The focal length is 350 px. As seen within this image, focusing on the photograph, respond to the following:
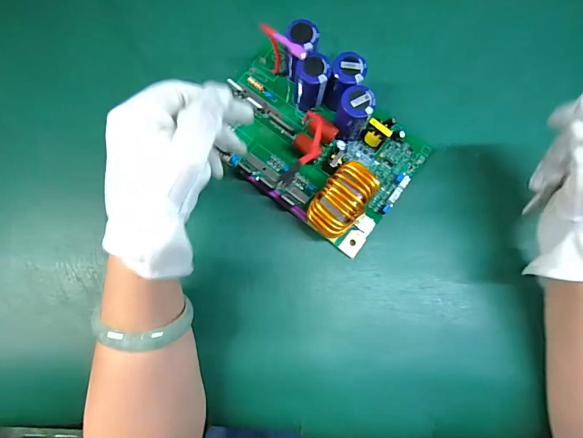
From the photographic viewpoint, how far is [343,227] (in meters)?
0.289

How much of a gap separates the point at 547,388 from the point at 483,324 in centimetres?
8.0

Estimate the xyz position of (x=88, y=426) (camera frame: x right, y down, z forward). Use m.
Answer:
(-0.150, 0.153, 0.248)

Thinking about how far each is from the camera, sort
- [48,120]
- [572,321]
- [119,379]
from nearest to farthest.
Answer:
1. [119,379]
2. [572,321]
3. [48,120]

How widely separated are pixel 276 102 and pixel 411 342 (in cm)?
26.6

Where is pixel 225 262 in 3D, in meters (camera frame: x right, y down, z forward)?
(-0.063, 0.042, 0.330)

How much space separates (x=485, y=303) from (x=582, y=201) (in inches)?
4.74

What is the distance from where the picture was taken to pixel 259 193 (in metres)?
0.342

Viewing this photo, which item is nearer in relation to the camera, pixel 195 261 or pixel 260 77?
pixel 195 261

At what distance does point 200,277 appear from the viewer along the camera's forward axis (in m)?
0.323

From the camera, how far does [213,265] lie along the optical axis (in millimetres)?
328

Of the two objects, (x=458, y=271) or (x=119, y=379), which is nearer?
(x=119, y=379)

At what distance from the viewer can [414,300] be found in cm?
33.0

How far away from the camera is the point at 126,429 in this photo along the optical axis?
0.244m

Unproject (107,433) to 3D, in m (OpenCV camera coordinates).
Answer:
(-0.134, 0.157, 0.244)

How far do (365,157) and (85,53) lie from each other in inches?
12.33

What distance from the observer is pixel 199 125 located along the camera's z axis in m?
0.213

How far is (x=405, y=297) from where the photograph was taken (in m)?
0.331

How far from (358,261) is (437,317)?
0.091 m

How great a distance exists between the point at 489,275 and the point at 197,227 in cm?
28.5

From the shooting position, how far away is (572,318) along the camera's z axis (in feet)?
0.943

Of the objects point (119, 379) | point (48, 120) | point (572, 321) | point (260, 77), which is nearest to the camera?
point (119, 379)
